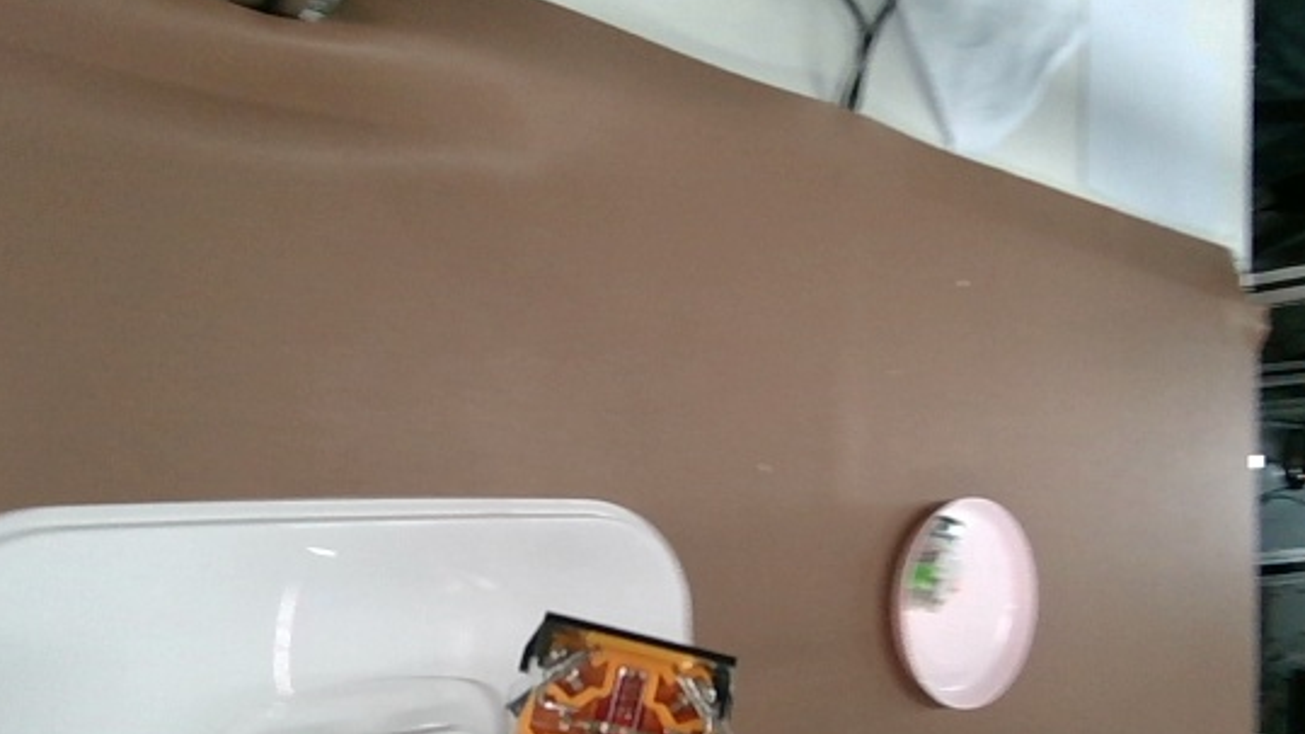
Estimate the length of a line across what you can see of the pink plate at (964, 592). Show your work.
Physical span ~ 18.1 cm
Edges: (964, 500), (964, 708)
Apparent span = 708 - 500 = 208 px
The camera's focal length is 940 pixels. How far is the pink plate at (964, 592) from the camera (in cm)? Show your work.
Distance from the camera = focal length * physical span / apparent span = 940 * 18.1 / 208 = 81.8 cm
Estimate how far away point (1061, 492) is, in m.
0.92
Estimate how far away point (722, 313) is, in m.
0.67
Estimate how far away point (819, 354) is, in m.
0.72
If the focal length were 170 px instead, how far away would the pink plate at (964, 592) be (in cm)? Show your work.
Distance from the camera = focal length * physical span / apparent span = 170 * 18.1 / 208 = 14.8 cm
